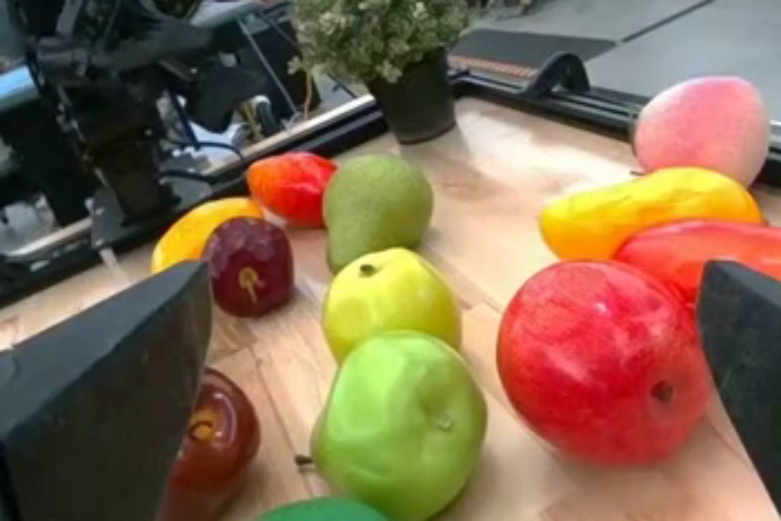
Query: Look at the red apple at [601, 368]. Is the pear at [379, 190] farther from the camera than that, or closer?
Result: farther
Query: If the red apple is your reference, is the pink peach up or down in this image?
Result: up
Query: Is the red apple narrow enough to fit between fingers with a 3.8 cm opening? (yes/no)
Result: no
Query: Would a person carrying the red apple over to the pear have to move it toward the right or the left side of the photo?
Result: left
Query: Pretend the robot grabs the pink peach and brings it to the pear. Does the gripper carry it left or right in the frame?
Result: left
